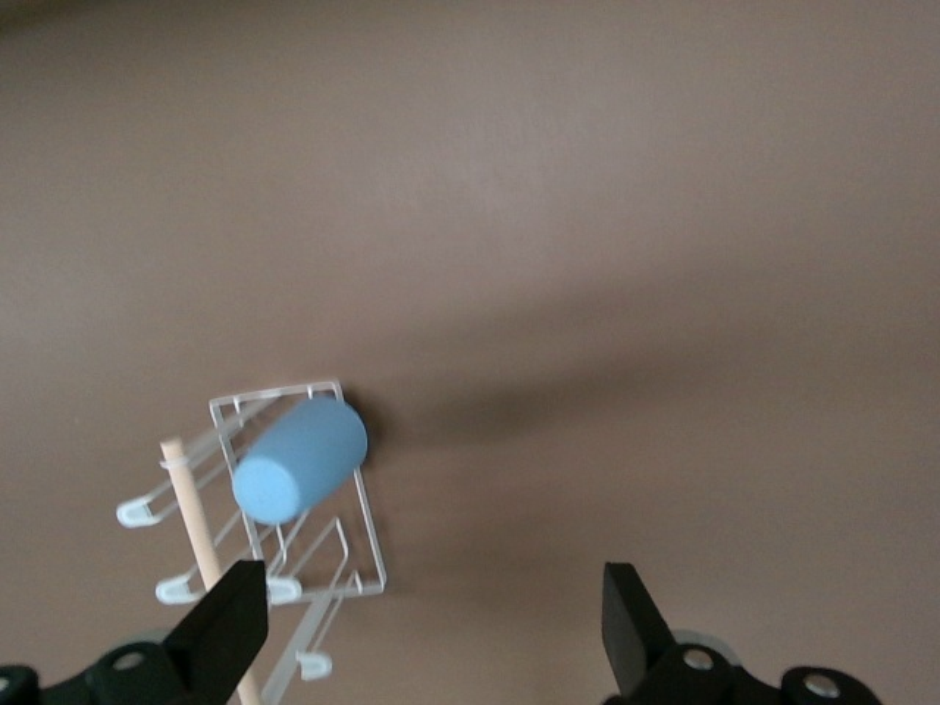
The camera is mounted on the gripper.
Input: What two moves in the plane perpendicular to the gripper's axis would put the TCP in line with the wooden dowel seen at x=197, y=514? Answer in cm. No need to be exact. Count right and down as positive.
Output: (-19, 7)
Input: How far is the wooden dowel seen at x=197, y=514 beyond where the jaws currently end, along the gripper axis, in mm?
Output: 239
